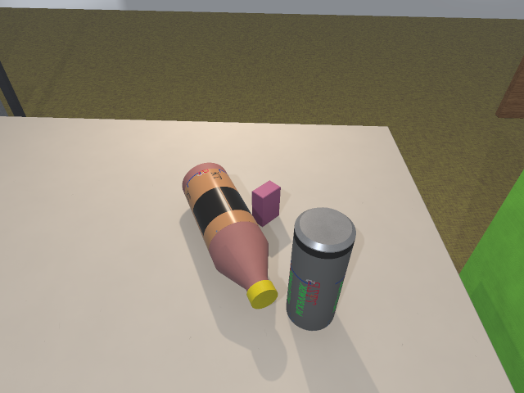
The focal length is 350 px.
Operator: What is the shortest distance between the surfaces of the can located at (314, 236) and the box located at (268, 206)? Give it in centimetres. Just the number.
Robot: 11.0
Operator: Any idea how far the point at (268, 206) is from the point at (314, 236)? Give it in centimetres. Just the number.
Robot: 18.2
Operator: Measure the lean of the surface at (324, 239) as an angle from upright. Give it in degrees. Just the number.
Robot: 90
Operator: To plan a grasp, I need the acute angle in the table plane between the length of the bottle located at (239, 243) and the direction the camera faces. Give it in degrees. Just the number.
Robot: 24
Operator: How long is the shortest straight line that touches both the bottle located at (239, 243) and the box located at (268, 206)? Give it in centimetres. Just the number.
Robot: 1.2
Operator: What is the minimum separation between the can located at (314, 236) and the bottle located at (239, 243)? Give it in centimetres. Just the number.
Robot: 1.0
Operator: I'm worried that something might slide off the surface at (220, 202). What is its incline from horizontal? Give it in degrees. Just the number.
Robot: 6
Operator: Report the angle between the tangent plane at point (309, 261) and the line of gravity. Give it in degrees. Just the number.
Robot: 0
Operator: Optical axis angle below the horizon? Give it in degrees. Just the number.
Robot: 41
